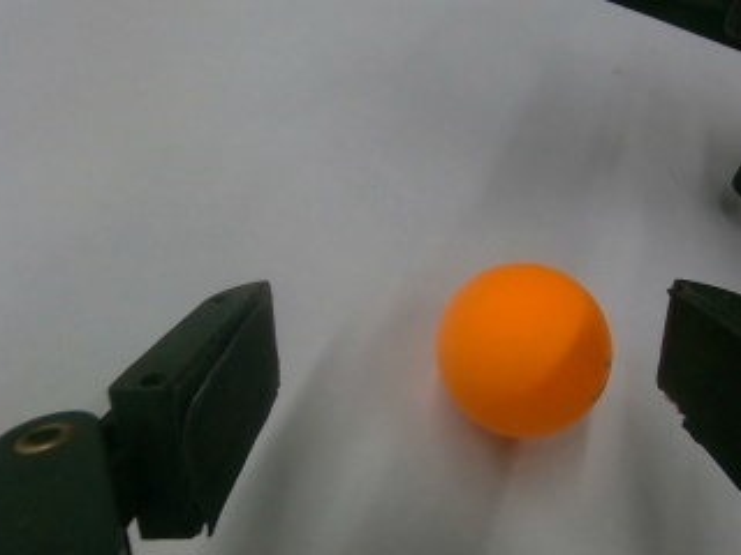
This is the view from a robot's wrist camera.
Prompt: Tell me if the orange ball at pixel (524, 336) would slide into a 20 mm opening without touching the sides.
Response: no

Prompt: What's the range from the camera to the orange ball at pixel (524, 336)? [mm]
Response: I'd estimate 105 mm.

